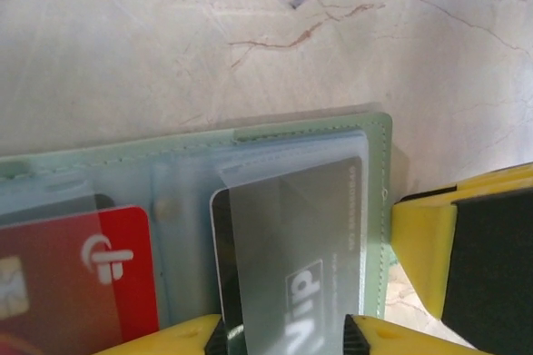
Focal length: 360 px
If the black credit card near (291, 252) should be pushed toward the red credit card near (73, 280), do the fingers go on its right or left side in the camera image?
Answer: Right
Seen by the camera, which item is not farther right, the red credit card near (73, 280) or the black credit card near (291, 252)?
Answer: The red credit card
